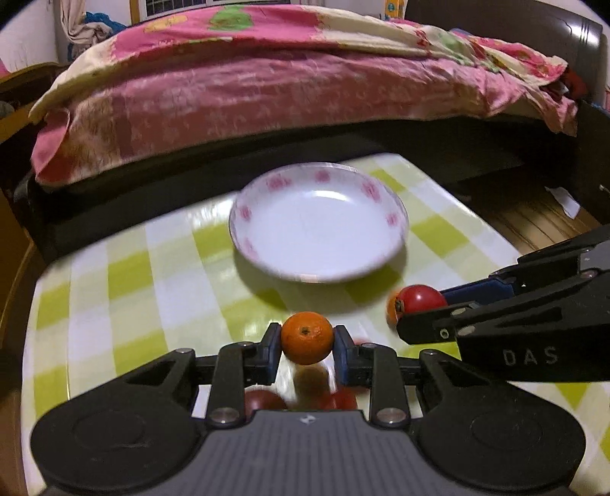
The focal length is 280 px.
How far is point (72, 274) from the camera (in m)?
0.257
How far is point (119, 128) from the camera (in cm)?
25.2
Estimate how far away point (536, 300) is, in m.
0.076
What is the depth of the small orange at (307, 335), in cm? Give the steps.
True size: about 3.0 cm
Edge pixels: (307, 311), (307, 364)
Size in pixels = 364 - 311 = 53 px
Depth = focal length * true size / size in pixels = 280 * 3.0 / 53 = 15.8 cm
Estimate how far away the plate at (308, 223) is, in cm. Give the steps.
True size: about 18.1 cm
Edge pixels: (229, 222), (408, 222)
Size in pixels = 408 - 229 = 179 px
Depth = focal length * true size / size in pixels = 280 * 18.1 / 179 = 28.3 cm
